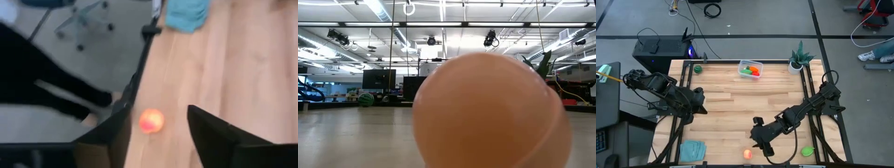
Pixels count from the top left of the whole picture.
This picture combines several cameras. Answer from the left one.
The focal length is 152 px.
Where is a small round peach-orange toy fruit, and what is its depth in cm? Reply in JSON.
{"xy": [151, 120], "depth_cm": 30.9}
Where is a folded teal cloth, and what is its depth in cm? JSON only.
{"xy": [187, 13], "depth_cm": 42.3}
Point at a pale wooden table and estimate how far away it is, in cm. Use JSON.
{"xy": [233, 70], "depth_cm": 35.6}
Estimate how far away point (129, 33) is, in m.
1.547
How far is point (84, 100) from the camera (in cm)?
111.3
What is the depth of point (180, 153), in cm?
31.3
